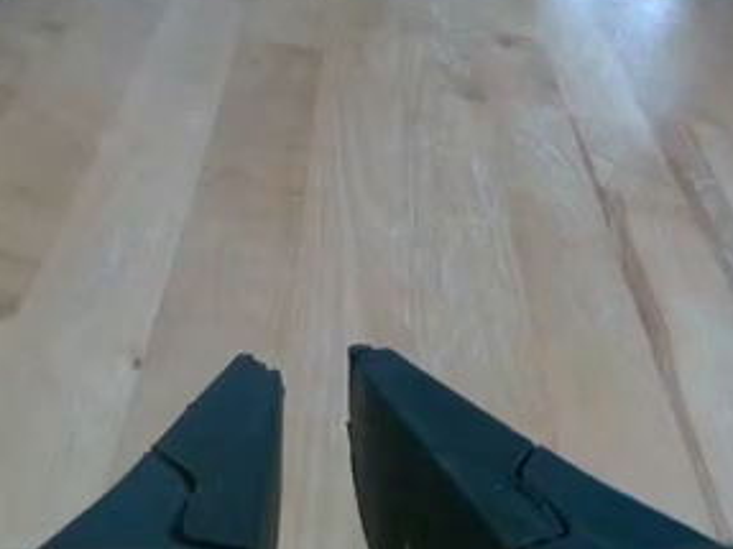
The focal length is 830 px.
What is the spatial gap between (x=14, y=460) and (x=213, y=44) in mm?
288

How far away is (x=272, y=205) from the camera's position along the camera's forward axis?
0.354 m

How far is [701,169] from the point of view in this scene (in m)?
0.467

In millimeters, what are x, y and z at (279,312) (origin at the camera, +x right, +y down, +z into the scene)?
(-33, 14, 307)

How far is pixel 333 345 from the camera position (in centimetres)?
30.0

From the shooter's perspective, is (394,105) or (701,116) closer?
(394,105)

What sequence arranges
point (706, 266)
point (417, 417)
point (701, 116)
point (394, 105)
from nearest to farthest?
point (417, 417)
point (706, 266)
point (394, 105)
point (701, 116)

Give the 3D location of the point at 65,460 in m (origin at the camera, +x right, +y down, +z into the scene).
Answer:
(-0.089, 0.055, 0.237)

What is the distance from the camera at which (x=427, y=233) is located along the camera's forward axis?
1.197 ft

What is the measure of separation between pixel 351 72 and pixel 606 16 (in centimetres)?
24.8

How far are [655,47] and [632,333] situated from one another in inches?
12.27

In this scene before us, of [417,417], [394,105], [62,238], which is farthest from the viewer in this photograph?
[394,105]

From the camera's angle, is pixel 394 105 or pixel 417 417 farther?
pixel 394 105

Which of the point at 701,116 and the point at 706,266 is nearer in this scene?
the point at 706,266

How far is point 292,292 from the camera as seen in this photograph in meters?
0.315

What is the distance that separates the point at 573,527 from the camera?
6.5 centimetres

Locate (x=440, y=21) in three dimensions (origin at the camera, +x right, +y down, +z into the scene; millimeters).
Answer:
(46, -165, 545)

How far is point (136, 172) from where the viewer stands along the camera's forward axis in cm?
34.8

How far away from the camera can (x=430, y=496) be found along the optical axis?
7.7 cm

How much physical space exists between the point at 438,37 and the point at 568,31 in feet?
0.344

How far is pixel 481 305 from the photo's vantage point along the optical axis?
33.8cm

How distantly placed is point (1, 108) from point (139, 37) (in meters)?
0.106

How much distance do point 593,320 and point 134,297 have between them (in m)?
0.181
